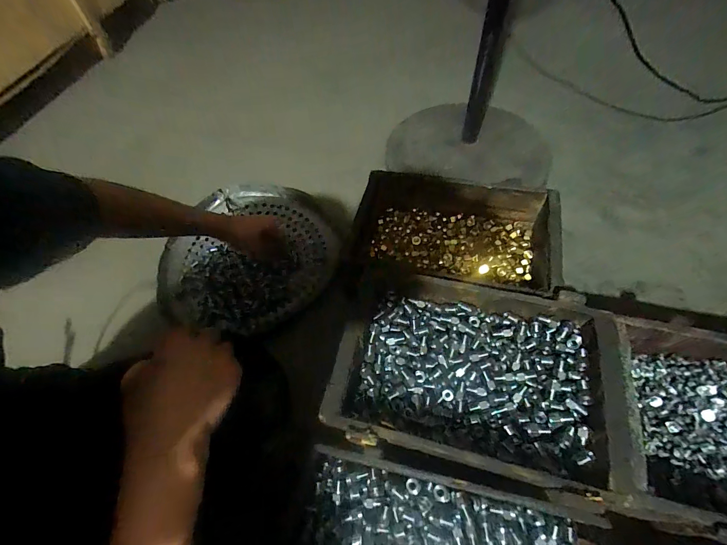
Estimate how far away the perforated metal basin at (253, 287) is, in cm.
75.2
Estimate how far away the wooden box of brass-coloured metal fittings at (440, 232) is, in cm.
65.5
